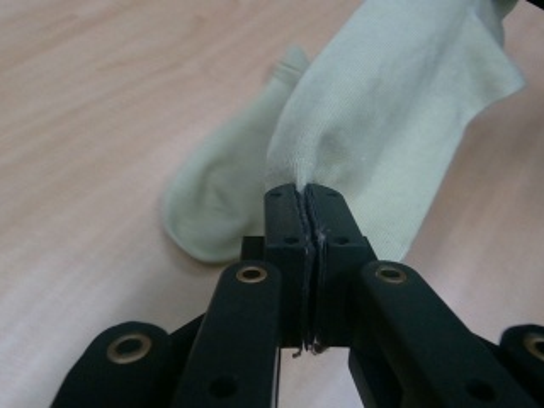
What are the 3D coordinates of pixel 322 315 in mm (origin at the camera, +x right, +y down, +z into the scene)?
(11, 24, 78)

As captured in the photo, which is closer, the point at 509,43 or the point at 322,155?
the point at 322,155

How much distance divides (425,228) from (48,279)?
21.7cm

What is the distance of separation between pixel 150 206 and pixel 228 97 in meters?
0.101

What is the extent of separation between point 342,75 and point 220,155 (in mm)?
126

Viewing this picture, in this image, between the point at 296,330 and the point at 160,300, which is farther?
the point at 160,300

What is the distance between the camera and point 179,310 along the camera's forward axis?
0.183 m

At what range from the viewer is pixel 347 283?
7.7cm

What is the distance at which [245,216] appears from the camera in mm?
216

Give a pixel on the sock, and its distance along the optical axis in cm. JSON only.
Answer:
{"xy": [390, 111], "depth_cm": 13.1}

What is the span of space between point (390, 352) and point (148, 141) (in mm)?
206

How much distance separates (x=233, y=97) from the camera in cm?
26.2

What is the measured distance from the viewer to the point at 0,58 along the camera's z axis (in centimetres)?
24.3

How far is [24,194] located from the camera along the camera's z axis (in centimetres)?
19.8

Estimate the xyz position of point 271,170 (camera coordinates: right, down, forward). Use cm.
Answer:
(0.0, -1.0, 11.0)

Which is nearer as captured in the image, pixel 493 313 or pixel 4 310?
pixel 4 310

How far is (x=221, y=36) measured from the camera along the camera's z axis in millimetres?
294

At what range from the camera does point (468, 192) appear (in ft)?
0.843
